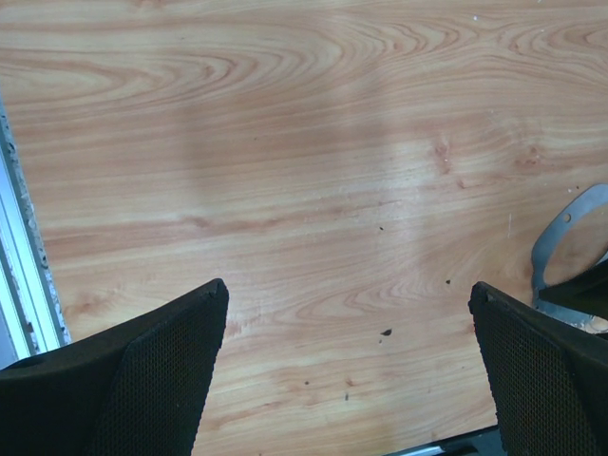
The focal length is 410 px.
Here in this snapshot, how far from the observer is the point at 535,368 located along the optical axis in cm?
9.0

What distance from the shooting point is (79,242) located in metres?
0.328

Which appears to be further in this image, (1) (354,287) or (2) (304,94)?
(1) (354,287)

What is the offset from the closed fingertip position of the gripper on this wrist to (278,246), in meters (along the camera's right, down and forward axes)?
(-0.036, -0.005, 0.198)

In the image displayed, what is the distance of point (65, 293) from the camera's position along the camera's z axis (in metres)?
0.333

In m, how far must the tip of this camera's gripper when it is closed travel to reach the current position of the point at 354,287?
0.217

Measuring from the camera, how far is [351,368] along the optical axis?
1.229 ft

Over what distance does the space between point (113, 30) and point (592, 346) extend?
33.9 centimetres

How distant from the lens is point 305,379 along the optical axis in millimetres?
371

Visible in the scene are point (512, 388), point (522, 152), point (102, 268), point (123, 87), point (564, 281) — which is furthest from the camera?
point (564, 281)

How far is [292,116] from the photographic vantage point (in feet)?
1.078

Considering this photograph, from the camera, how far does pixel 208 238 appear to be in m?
0.339

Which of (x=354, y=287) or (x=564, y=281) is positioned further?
(x=564, y=281)

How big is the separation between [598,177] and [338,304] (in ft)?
0.923

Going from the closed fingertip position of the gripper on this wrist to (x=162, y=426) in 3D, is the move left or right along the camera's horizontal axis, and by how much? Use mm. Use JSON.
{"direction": "left", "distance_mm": 50}

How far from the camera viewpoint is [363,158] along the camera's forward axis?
341 mm

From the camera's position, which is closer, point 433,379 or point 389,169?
point 389,169

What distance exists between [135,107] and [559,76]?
35.8 centimetres

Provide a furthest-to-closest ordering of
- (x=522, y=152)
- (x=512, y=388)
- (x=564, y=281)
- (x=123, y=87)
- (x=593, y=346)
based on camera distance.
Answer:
(x=564, y=281) → (x=522, y=152) → (x=123, y=87) → (x=512, y=388) → (x=593, y=346)

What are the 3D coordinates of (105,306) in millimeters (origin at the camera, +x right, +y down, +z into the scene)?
(-155, 62, 339)

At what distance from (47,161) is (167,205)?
3.41 inches

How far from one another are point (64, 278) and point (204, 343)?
0.827 feet

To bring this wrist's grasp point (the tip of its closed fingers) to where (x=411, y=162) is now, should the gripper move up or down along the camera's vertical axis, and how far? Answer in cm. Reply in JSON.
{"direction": "up", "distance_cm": 7.6}

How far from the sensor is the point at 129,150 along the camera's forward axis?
0.320 meters

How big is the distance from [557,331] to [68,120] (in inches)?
13.12

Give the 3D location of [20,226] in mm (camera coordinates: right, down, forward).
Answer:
(-212, -1, 331)

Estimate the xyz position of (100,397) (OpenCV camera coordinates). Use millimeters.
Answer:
(-37, 31, 78)
